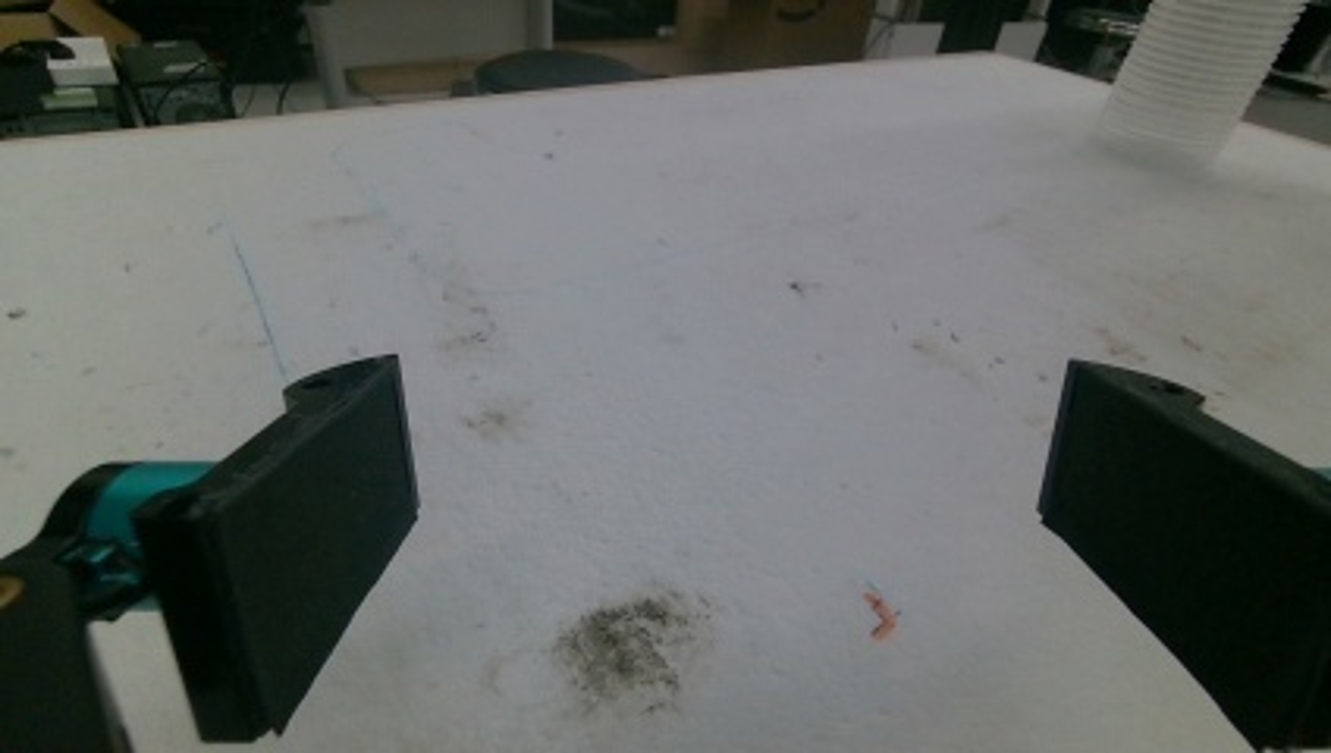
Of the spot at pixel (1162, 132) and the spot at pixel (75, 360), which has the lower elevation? the spot at pixel (75, 360)
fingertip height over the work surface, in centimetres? approximately 5.3 centimeters
